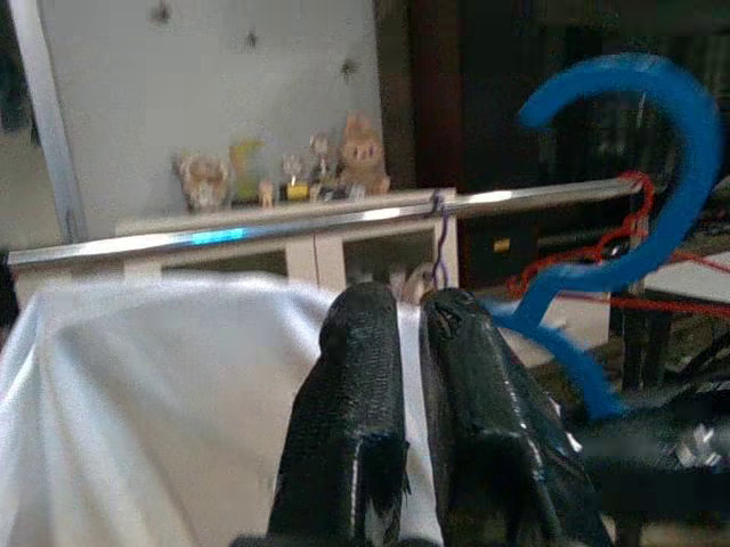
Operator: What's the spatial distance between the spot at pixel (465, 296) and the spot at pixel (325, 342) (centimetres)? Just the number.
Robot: 3.0
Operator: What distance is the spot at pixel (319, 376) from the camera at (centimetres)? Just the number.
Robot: 6.6
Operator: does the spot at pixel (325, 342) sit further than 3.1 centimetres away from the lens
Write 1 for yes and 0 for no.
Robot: 1
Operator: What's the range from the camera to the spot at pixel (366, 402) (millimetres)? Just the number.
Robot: 59
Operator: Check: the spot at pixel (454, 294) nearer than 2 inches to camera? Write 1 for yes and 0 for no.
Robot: 0
